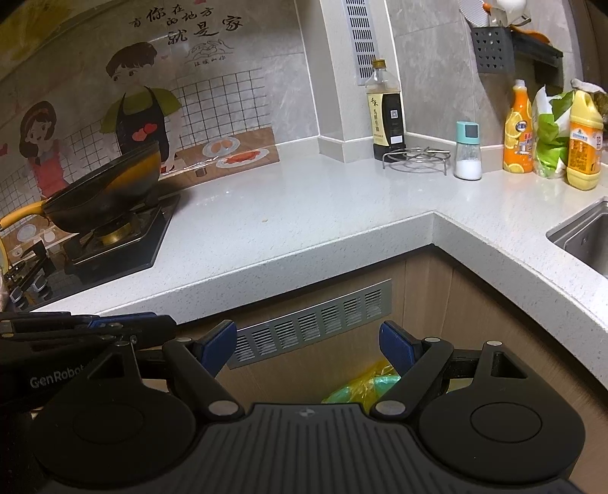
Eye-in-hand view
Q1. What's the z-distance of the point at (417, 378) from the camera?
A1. 6.3 centimeters

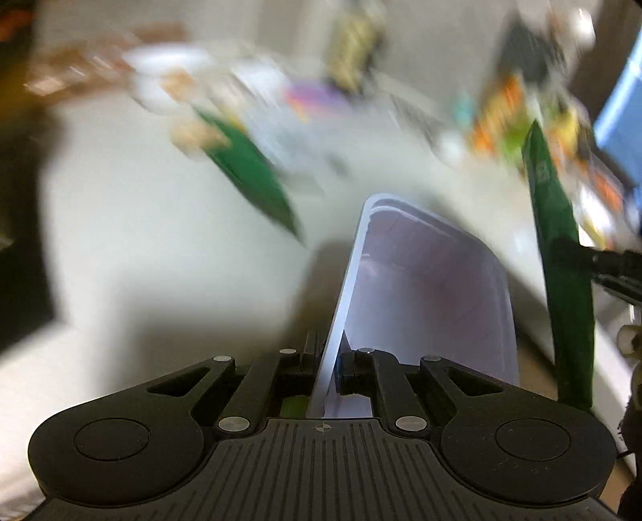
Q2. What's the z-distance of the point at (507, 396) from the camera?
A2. 6.3 centimeters

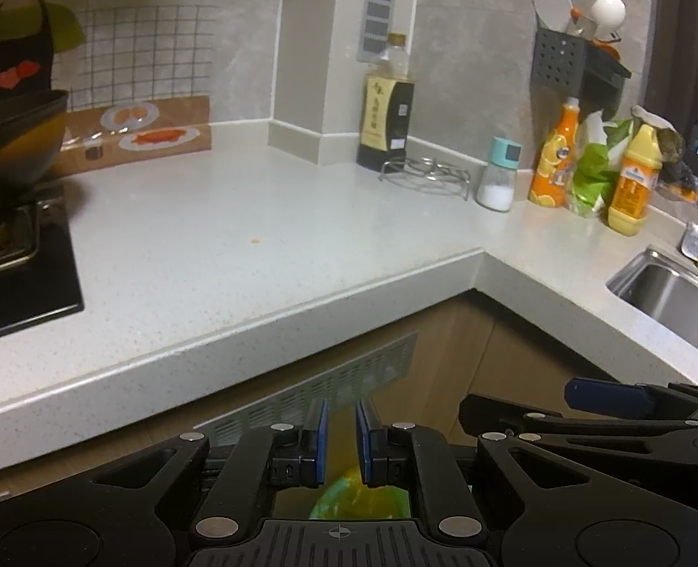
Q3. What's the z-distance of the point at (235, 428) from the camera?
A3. 38.9 centimeters

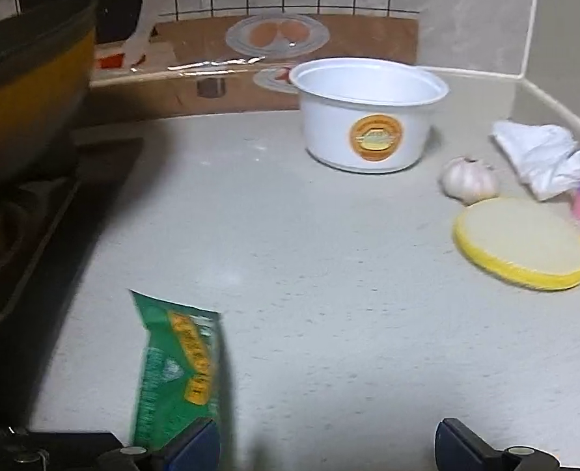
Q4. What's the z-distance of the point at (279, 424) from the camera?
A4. 21.9 centimeters

